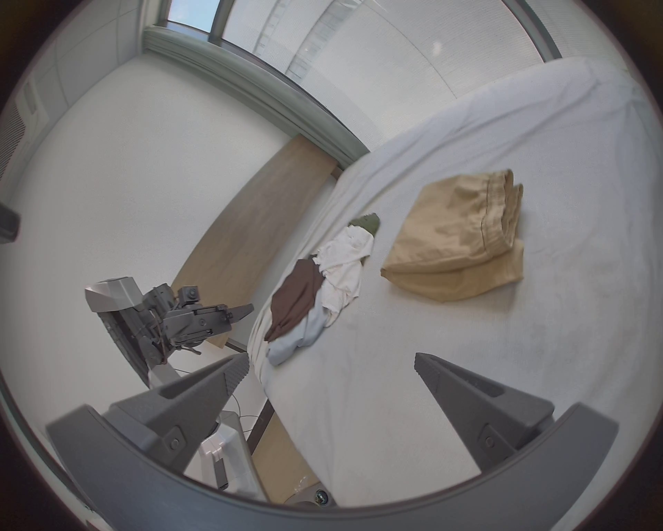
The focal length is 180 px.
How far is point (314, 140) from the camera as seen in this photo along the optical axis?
1177 mm

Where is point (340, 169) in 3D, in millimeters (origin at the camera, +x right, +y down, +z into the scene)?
(82, -782, 1358)

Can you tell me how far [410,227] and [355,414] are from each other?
1.179 ft

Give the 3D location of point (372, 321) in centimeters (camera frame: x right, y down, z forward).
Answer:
(8.5, 11.2, 34.9)

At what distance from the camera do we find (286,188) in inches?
43.09

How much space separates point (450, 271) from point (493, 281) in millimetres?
67

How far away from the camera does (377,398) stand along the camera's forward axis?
0.240 meters

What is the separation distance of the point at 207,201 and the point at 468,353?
1246 millimetres

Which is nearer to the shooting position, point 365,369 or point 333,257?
point 365,369

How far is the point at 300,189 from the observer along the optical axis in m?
1.142

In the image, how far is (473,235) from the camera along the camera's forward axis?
198 mm

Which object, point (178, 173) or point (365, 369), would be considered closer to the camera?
point (365, 369)

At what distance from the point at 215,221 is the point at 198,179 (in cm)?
31.5

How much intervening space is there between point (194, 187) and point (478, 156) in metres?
1.299

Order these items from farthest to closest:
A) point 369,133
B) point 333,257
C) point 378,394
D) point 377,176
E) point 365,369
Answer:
point 369,133, point 377,176, point 333,257, point 365,369, point 378,394

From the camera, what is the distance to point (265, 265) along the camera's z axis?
97.8cm

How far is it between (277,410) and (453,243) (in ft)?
1.822

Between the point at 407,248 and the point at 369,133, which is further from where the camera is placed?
the point at 369,133

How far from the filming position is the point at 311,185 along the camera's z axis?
3.892ft

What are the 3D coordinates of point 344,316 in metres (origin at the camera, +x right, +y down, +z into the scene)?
(0.032, 0.123, 0.427)

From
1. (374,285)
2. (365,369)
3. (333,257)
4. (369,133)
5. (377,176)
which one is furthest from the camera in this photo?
(369,133)

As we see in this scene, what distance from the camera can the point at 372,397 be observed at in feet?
0.816

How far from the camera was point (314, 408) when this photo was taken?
316 mm
